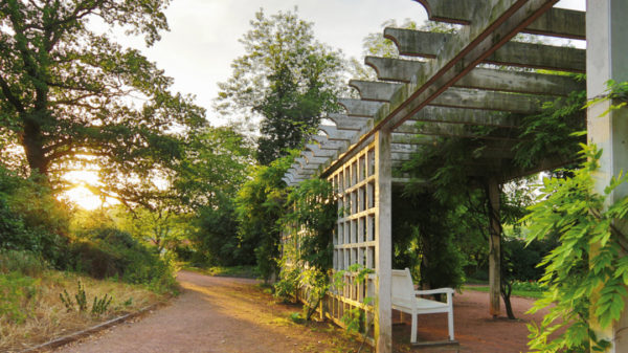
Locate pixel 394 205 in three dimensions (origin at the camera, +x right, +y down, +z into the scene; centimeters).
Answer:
(150, 55, 823)

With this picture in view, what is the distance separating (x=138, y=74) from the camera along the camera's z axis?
13.2m

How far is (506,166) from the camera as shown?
22.9 ft

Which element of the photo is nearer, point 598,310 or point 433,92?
point 598,310

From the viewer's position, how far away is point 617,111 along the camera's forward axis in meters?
1.69

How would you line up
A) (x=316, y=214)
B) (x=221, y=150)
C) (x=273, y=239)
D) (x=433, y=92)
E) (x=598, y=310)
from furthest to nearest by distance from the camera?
(x=221, y=150) > (x=273, y=239) > (x=316, y=214) > (x=433, y=92) > (x=598, y=310)

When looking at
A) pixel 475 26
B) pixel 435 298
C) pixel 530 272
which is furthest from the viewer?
pixel 530 272

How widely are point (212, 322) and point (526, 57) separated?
5.85m

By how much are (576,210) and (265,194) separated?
30.2 feet

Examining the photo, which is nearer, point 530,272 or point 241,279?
point 530,272

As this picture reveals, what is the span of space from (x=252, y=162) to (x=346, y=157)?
18.9 m

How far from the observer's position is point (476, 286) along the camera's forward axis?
15008 millimetres

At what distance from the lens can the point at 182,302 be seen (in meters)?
9.42

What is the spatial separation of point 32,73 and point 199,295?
7395 mm

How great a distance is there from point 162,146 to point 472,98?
1006cm

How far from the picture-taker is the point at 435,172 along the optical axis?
21.8 ft

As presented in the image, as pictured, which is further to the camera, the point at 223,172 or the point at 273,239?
the point at 223,172

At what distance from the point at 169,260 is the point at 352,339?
7687 mm

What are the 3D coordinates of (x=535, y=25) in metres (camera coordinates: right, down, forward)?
(1.37, -0.93, 2.72)

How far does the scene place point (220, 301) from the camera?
388 inches

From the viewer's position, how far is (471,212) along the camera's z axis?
8484 millimetres

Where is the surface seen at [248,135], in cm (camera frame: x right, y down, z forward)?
(-384, -240, 2578)

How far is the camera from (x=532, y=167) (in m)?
6.09
